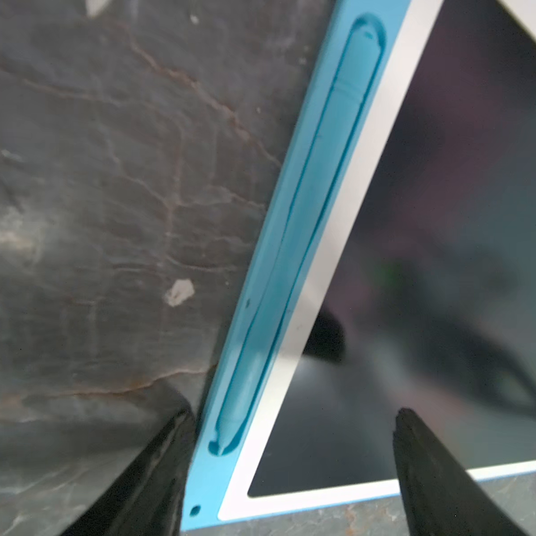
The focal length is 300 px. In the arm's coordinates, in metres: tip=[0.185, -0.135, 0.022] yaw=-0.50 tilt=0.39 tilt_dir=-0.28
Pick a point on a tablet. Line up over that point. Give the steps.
Tablet: at (483, 248)
Going straight down, the gripper lands at: (278, 406)
Gap right in the picture ≈ 0.080 m
Gap up in the picture ≈ 0.045 m
Picture right, in the arm's axes = (cos(yaw), sin(yaw)) = (cos(-0.50), sin(-0.50)) = (0.878, -0.479)
Picture up, in the arm's axes = (-sin(yaw), cos(yaw)) = (0.479, 0.878)
Move = gap right × picture right + gap up × picture up = 0.080 × (0.878, -0.479) + 0.045 × (0.479, 0.878) = (0.092, 0.001) m
Goal = tip + move = (0.185, -0.135) + (0.092, 0.001) = (0.277, -0.134) m
Length of the move = √(0.092² + 0.001²) = 0.092 m
Lined up before the move (within 0.02 m)? 0.092 ≥ 0.02, so no
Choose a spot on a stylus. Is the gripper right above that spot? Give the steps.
Stylus: at (361, 56)
Going straight down, the gripper lands at: (278, 406)
Gap right in the picture ≈ 0.024 m
Gap up in the picture ≈ 0.098 m
Picture right, in the arm's axes = (cos(yaw), sin(yaw)) = (cos(-0.50), sin(-0.50)) = (0.878, -0.479)
Picture up, in the arm's axes = (-sin(yaw), cos(yaw)) = (0.479, 0.878)
Move = gap right × picture right + gap up × picture up = 0.024 × (0.878, -0.479) + 0.098 × (0.479, 0.878) = (0.068, 0.075) m
Goal = tip + move = (0.185, -0.135) + (0.068, 0.075) = (0.253, -0.060) m
Length of the move = √(0.068² + 0.075²) = 0.101 m
Lined up (within 0.02 m)? 0.101 ≥ 0.02, so no
